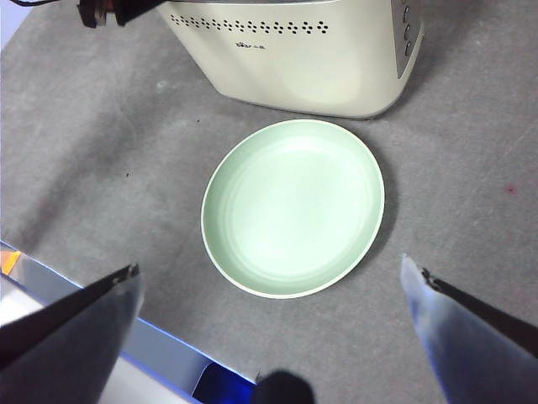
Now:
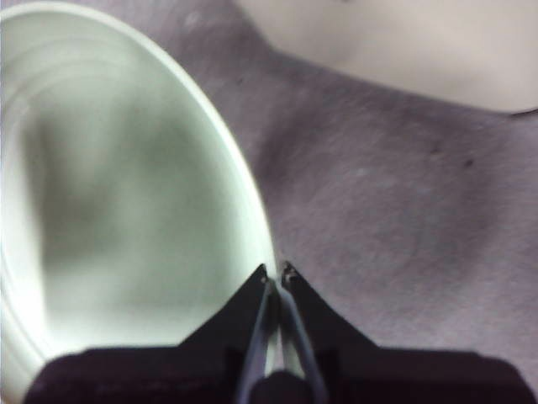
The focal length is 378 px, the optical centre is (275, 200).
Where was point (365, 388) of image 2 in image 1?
on the gripper
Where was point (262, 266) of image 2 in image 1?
on the gripper
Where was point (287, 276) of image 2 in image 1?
on the gripper
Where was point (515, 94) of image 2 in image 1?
[363, 102]
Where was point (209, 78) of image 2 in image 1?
[175, 121]
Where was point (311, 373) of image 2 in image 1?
on the gripper
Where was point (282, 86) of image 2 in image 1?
[228, 120]
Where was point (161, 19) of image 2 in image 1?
[137, 86]
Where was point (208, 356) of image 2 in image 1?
on the gripper
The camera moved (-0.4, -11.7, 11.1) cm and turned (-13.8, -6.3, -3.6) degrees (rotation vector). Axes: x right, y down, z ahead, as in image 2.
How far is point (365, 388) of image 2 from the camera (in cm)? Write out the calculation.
Same point in image 1: it moves with the camera, so can't triangulate
Depth by eye ≈ 5.4 cm
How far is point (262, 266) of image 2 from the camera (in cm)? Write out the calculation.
Same point in image 1: it moves with the camera, so can't triangulate
Depth by eye ≈ 12.5 cm
